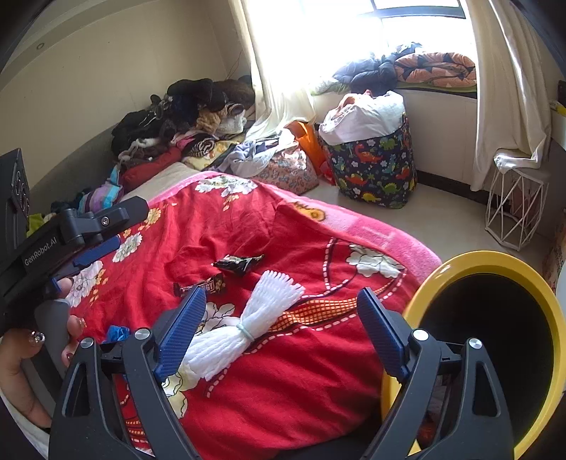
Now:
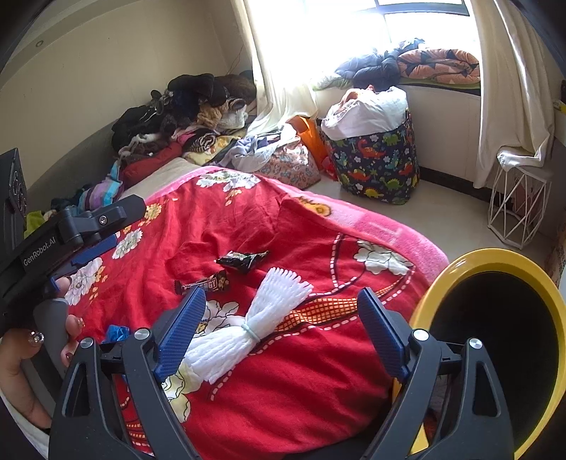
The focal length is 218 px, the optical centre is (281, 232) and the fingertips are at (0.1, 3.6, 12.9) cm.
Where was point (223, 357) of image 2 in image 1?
[219, 355]
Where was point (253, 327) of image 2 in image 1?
[248, 327]
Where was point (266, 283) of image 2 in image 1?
[260, 285]
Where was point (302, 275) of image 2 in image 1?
[295, 278]
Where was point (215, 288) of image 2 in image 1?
[212, 290]
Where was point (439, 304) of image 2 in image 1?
[428, 306]
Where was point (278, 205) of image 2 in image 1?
[274, 210]
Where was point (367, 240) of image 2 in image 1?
[359, 243]
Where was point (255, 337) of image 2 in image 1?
[249, 337]
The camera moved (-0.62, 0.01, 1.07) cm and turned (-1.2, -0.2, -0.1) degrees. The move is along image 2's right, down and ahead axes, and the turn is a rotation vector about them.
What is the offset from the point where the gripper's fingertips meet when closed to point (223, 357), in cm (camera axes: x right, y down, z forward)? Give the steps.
In image 1: (219, 355)
Lens distortion: too large to triangulate
Estimated depth ≈ 16.6 cm
Right of the camera ≈ -5.1 cm
Down from the camera ≈ 11.1 cm
Offset = (right, down, depth) - fingertips = (-5.1, 11.1, 16.6) - (0.1, 3.6, 12.9) = (-5.2, 7.5, 3.7) cm
Would closing now pinch that exact spot? no
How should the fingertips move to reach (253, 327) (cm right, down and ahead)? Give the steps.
In image 1: (248, 327)
Lens distortion: small
With the camera's turn undone = (248, 327) rotated by (1.2, 0.2, 0.1) degrees = (249, 322)
Shift in y = 322 - 327 = -5 px, too small to triangulate
Estimated depth ≈ 19.0 cm
Right of the camera ≈ -2.6 cm
Down from the camera ≈ 8.9 cm
Offset = (right, down, depth) - fingertips = (-2.6, 8.9, 19.0) - (0.1, 3.6, 12.9) = (-2.7, 5.3, 6.1) cm
Would closing now pinch that exact spot? no
